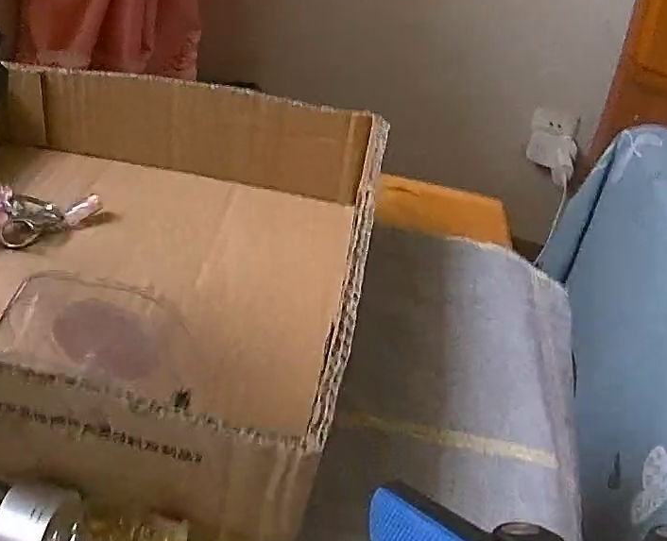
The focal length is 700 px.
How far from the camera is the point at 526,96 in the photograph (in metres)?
1.20

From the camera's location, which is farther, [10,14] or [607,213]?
[607,213]

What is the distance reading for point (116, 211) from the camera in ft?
1.30

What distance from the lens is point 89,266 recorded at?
1.154ft

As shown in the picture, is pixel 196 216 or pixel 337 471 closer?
pixel 337 471

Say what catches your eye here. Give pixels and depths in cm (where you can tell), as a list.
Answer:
- open cardboard box (76, 419): 21.2 cm
- clear plastic container (95, 325)

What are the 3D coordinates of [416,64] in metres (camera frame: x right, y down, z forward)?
(0.156, -0.356, 1.193)

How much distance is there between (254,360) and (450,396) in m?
0.10

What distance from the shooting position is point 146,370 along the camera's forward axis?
0.25m

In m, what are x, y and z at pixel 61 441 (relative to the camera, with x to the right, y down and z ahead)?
(-0.091, 0.058, 0.221)

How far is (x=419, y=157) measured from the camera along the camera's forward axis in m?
1.30

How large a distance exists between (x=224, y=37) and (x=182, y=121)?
0.84 meters

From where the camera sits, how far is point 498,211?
19.29 inches

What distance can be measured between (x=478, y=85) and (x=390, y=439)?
1002 millimetres

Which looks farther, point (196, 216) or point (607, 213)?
point (607, 213)

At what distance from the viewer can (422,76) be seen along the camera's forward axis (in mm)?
1207

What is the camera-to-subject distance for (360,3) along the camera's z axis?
1136 millimetres

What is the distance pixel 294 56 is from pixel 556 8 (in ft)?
1.55
